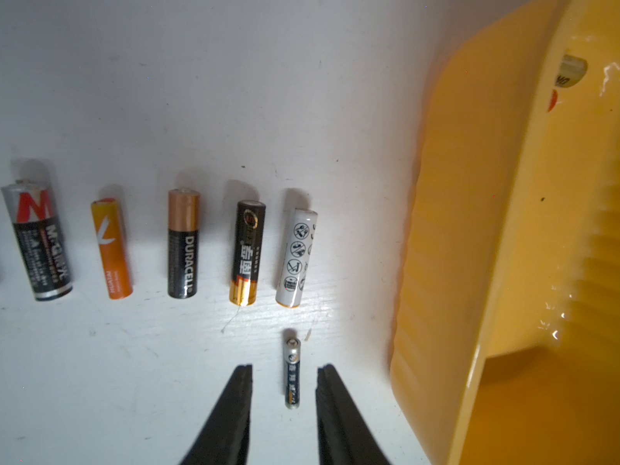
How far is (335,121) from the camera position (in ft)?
0.428

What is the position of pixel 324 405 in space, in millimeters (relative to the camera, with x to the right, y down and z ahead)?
(4, 50, 83)

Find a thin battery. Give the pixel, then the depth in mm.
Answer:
(292, 368), 152 mm

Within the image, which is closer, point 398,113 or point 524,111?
point 524,111

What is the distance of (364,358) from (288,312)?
64 mm

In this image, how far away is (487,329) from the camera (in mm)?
102

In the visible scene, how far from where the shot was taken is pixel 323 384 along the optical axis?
88 millimetres

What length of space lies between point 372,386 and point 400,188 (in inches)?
5.01

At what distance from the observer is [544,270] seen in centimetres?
19.6

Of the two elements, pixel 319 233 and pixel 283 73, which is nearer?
pixel 283 73

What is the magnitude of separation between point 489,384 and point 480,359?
140 mm

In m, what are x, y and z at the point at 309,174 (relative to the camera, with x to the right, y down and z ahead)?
(-0.001, -0.028, 0.134)

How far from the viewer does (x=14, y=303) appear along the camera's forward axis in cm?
11.1

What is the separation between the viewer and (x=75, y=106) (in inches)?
3.91

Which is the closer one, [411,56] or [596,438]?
[411,56]

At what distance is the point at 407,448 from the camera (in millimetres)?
213

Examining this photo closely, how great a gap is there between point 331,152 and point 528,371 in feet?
0.710

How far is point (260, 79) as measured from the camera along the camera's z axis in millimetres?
116
